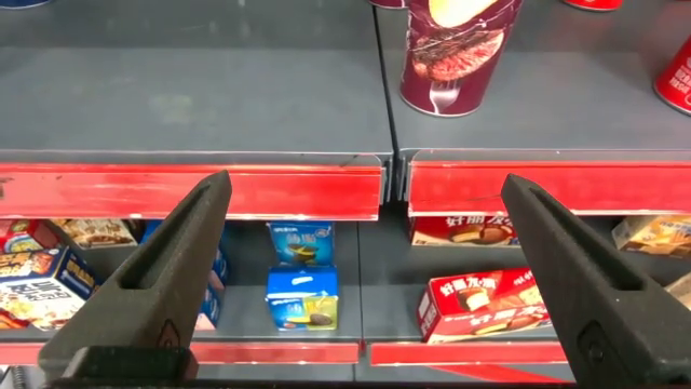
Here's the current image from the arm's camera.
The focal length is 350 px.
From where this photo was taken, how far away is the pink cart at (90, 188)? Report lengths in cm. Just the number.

not in view

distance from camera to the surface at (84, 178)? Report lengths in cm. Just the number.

24.0

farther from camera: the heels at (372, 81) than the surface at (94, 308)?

not in view

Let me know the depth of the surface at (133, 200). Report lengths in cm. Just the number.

24.9

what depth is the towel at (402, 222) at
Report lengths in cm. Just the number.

not in this picture

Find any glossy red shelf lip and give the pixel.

(270, 189)

